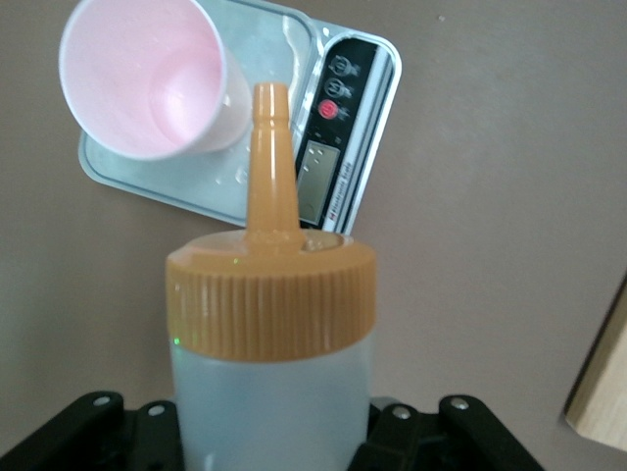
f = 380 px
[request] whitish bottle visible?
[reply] Yes
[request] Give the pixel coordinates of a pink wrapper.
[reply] I don't see the pink wrapper anywhere in the frame.
